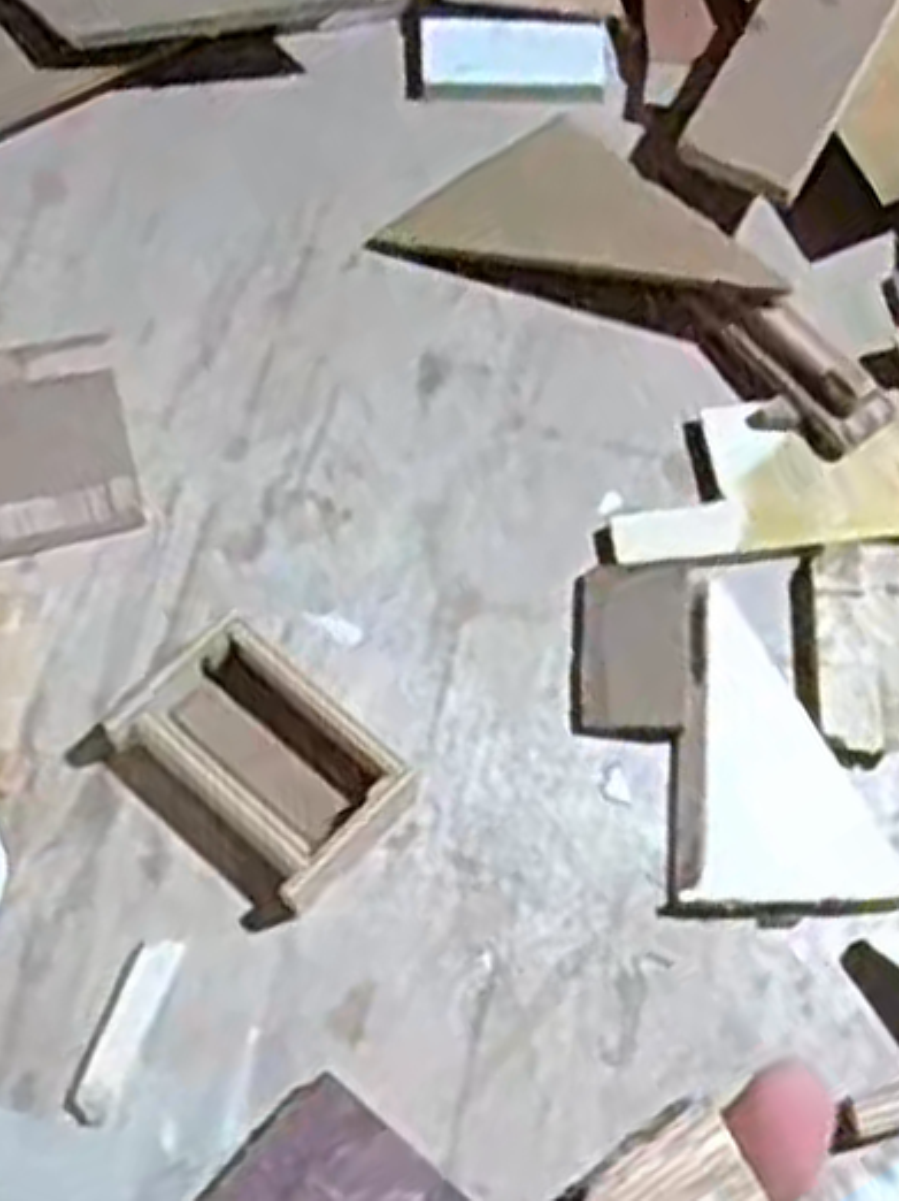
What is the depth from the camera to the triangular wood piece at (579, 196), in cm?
88.3
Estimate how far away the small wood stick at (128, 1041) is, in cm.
71.2
